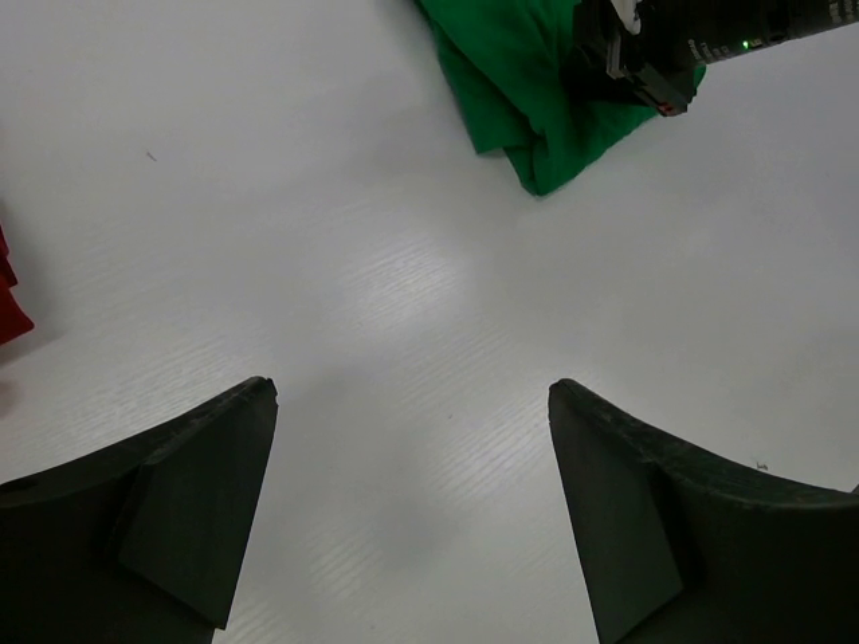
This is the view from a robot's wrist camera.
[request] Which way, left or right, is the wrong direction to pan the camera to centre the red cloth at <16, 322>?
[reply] right
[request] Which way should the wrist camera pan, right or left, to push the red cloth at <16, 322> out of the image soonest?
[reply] right
